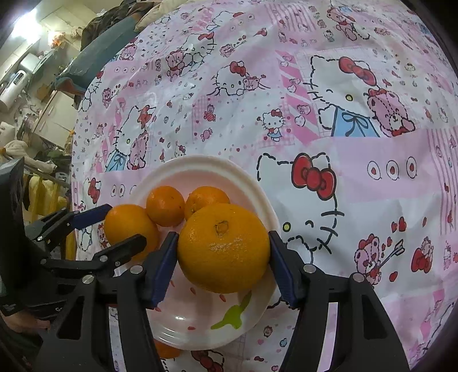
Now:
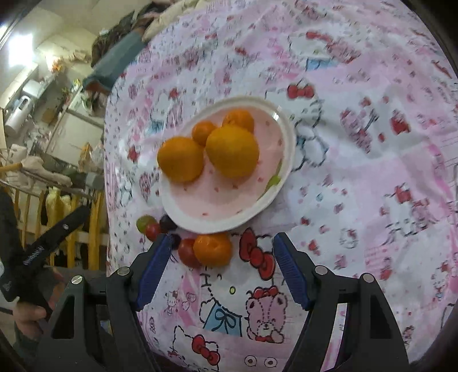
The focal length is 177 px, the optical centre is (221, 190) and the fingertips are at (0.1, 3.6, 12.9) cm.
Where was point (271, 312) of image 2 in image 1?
out of view
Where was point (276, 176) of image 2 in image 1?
[240, 312]
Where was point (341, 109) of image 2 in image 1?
[364, 234]
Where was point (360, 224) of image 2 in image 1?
out of view
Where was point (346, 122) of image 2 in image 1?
[362, 256]
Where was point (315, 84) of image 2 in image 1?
[340, 172]
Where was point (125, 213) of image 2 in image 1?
[85, 260]
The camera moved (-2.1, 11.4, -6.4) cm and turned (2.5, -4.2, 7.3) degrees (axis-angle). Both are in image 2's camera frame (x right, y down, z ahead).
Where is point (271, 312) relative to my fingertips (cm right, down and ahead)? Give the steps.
In image 1: out of view, so can't triangulate
Depth by eye: about 13.7 cm
Right of the camera: about 4.8 cm
Down from the camera: about 11.8 cm
From the fingertips = (right, down, depth) - fingertips = (4.8, 11.8, 13.7) - (0.1, 3.6, 12.9) = (4.7, 8.2, 0.8) cm
Would the fingertips close on that exact spot? no
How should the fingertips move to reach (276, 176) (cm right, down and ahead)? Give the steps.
In image 1: (240, 312)
Lens distortion: too large to triangulate
Depth by eye: about 17.1 cm
Right of the camera: about 5.5 cm
Down from the camera: about -1.4 cm
From the fingertips = (right, down, depth) - fingertips = (5.5, -1.4, 17.1) - (0.1, 3.6, 12.9) = (5.4, -5.0, 4.2) cm
Would the fingertips close on that exact spot? no
